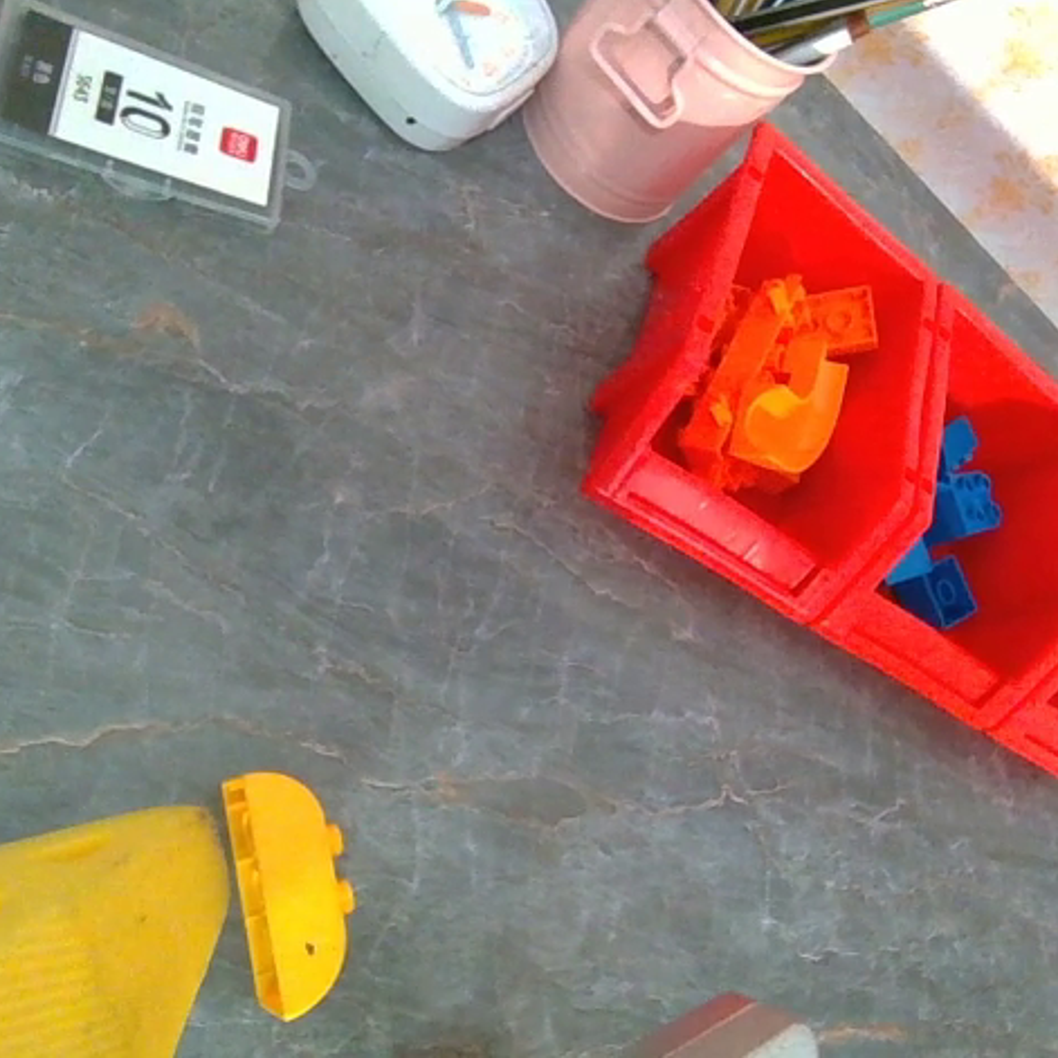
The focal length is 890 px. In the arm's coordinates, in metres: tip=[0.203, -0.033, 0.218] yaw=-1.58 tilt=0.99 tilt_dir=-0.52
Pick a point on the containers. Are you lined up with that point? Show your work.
Containers: pixel (672, 486)
Going straight down, the gripper lands at: (250, 854)
Error right in the image ≈ 0.134 m
Error up in the image ≈ 0.133 m
Image right, in the arm's axes = (cos(yaw), sin(yaw)) = (cos(-1.58), sin(-1.58)) = (-0.009, -1.000)
Image up, in the arm's axes = (-sin(yaw), cos(yaw)) = (1.000, -0.009)
Move = error right · image right + error up · image up = 0.134 · (-0.009, -1.000) + 0.133 · (1.000, -0.009) = (0.132, -0.135) m
New position = tip + move = (0.203, -0.033) + (0.132, -0.135) = (0.335, -0.168) m
Length of the move = √(0.132² + (-0.135)²) = 0.189 m
Lined up (within 0.02 m)? 0.189 ≥ 0.02, so no
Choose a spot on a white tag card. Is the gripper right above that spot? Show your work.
White tag card: pixel (135, 113)
Going straight down, the gripper lands at: (250, 854)
Error right in the image ≈ -0.066 m
Error up in the image ≈ 0.233 m
Image right, in the arm's axes = (cos(yaw), sin(yaw)) = (cos(-1.58), sin(-1.58)) = (-0.009, -1.000)
Image up, in the arm's axes = (-sin(yaw), cos(yaw)) = (1.000, -0.009)
Move = error right · image right + error up · image up = -0.066 · (-0.009, -1.000) + 0.233 · (1.000, -0.009) = (0.234, 0.064) m
New position = tip + move = (0.203, -0.033) + (0.234, 0.064) = (0.437, 0.031) m
Length of the move = √(0.234² + 0.064²) = 0.243 m
Lined up (within 0.02 m)? 0.243 ≥ 0.02, so no
